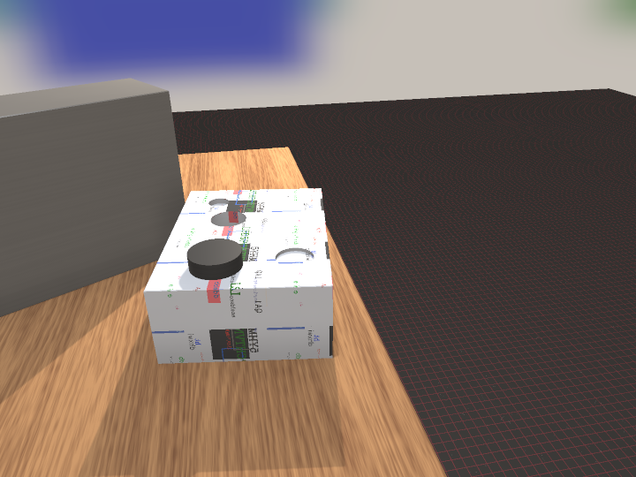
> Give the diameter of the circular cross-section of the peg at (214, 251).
~4.4 cm.
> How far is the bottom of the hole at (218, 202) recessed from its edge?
~0.6 cm.
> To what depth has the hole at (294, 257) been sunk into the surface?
~0.3 cm.
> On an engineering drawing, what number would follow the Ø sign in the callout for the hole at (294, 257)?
~3.3 cm.
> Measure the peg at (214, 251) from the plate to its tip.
~1.3 cm.
